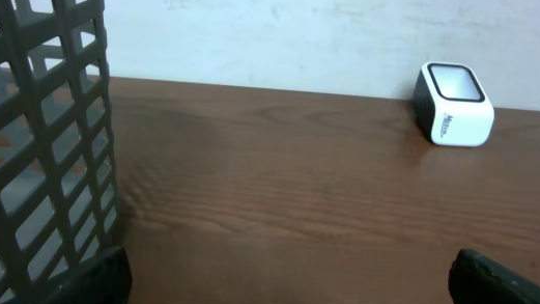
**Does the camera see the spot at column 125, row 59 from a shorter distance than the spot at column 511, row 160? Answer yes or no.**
no

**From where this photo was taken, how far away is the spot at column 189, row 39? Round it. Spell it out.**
fifty-six centimetres

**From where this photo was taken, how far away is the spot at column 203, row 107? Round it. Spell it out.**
fifty-two centimetres

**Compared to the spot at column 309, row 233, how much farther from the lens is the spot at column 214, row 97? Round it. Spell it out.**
twenty-four centimetres

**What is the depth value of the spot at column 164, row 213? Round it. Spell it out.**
thirty-three centimetres

